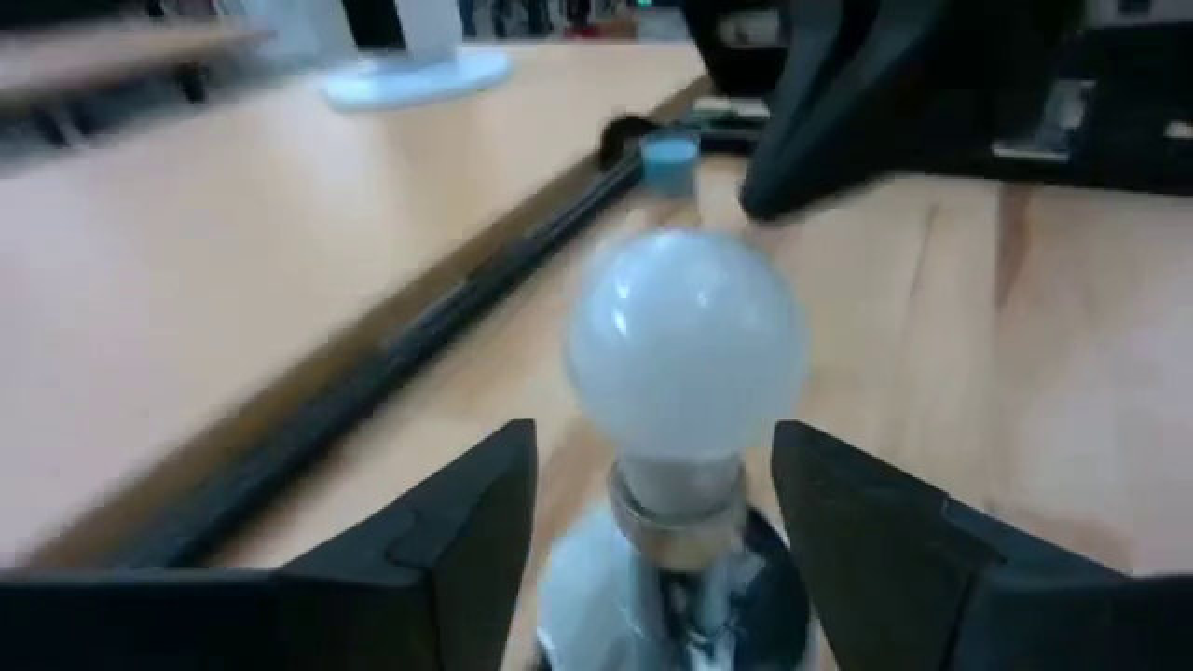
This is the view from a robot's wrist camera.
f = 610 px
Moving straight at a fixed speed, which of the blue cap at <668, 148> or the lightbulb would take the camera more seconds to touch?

the blue cap

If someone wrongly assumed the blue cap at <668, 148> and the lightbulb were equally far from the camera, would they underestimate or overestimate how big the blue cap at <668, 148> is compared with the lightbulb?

underestimate

